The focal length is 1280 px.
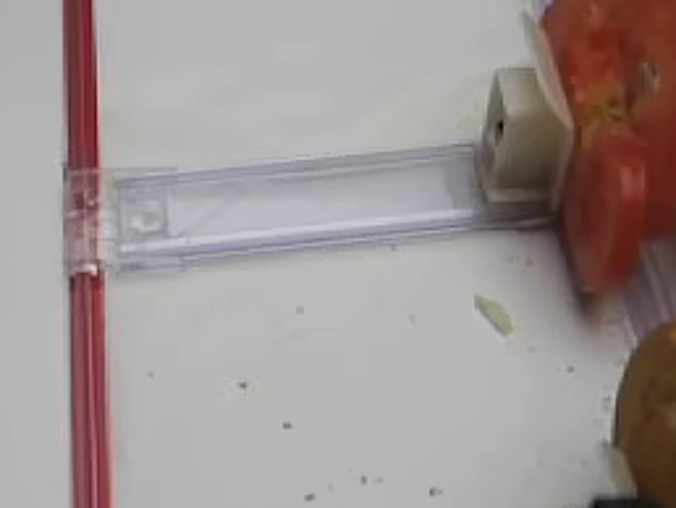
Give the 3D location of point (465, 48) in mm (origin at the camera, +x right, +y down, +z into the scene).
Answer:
(44, -71, 449)

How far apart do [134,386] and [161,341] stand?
0.017m

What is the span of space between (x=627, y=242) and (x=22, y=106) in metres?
0.209

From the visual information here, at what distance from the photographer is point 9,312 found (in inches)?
15.23

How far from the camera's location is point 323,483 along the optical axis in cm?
35.6

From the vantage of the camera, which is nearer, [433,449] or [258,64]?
[433,449]

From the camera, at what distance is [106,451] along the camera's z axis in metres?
0.360

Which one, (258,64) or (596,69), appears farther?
(258,64)

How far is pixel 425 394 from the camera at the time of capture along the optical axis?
1.222ft

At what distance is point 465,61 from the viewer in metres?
0.446

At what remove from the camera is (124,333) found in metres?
0.383

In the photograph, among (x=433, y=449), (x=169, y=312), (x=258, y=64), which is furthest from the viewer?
(x=258, y=64)

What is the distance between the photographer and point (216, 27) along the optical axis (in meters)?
0.456

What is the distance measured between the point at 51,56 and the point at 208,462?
6.64 inches

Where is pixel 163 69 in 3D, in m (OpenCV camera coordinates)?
(-0.061, -0.064, 0.445)

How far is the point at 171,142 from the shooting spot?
42.5 centimetres

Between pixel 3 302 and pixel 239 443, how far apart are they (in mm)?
89

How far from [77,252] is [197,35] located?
0.099 metres

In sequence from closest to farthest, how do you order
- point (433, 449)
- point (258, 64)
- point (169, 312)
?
point (433, 449) → point (169, 312) → point (258, 64)

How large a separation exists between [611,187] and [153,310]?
0.139 metres

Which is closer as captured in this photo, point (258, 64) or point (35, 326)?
point (35, 326)

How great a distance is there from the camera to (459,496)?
35.4cm

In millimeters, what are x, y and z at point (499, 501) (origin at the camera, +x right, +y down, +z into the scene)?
(44, 68, 353)
